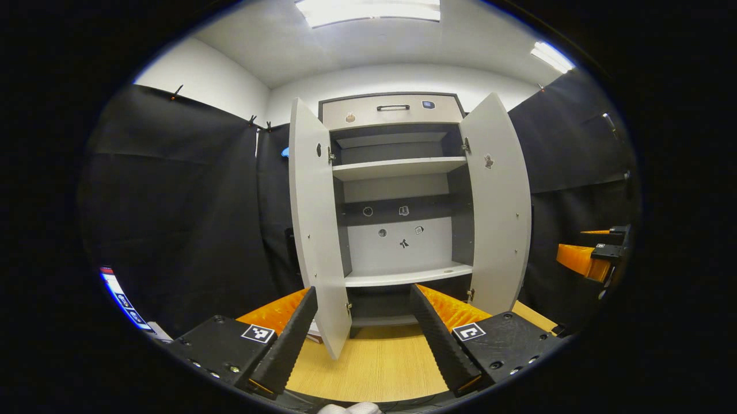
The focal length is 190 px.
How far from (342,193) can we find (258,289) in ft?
2.643

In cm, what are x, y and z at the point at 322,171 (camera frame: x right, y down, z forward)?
(-12.3, -11.8, 48.6)

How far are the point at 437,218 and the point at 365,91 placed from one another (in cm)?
148.1

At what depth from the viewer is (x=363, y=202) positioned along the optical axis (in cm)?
83.8

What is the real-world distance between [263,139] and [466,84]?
6.540 feet

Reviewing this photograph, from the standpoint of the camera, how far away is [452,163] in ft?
1.863

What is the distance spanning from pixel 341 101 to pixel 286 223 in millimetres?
808

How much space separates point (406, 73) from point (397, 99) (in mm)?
1436

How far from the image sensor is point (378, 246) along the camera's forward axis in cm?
84.3

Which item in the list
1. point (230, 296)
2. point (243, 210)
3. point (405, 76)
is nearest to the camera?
point (230, 296)

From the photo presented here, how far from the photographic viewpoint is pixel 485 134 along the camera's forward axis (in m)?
0.384

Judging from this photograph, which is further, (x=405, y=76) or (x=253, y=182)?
(x=405, y=76)

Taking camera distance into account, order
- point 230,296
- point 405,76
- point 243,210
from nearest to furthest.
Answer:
point 230,296 < point 243,210 < point 405,76

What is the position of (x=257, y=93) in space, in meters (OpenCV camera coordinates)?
(-1.148, -1.378, 1.290)

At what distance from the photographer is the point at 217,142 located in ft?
2.197

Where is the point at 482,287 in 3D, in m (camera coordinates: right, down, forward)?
(0.369, 0.285, 0.456)

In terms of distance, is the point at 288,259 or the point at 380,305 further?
the point at 288,259

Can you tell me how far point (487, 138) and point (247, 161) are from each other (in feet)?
3.771

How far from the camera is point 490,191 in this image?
41.9cm

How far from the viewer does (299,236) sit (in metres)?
0.327

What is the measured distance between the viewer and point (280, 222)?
1.008m

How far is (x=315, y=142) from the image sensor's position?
0.440 m
